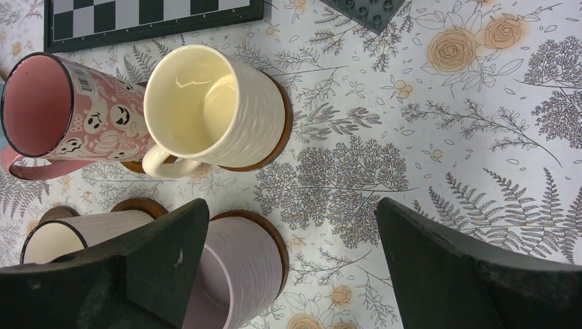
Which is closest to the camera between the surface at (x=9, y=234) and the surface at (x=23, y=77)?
The surface at (x=23, y=77)
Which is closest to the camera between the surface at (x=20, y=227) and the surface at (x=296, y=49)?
The surface at (x=296, y=49)
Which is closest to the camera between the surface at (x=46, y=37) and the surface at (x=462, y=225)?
The surface at (x=462, y=225)
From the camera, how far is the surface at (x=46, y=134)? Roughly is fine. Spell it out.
Twenty-four centimetres
